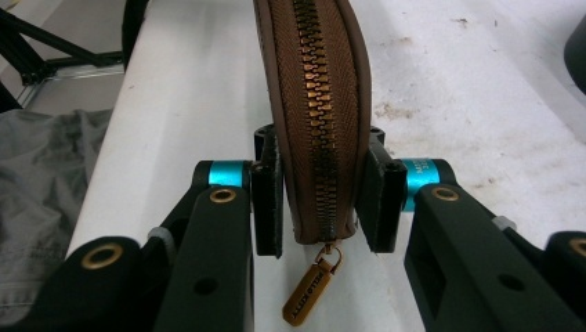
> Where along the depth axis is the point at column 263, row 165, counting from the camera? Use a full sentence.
The z-distance from the camera to the point at column 263, row 165 is 8.8 centimetres.
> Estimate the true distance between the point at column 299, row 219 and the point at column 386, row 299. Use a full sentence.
Taking depth into account, the point at column 299, row 219 and the point at column 386, row 299 are 5.1 centimetres apart.
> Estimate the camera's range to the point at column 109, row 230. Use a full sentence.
The point at column 109, row 230 is at a depth of 14.9 centimetres.
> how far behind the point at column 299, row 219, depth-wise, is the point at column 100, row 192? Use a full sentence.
In this image, the point at column 100, row 192 is behind the point at column 299, row 219 by roughly 6.0 centimetres.
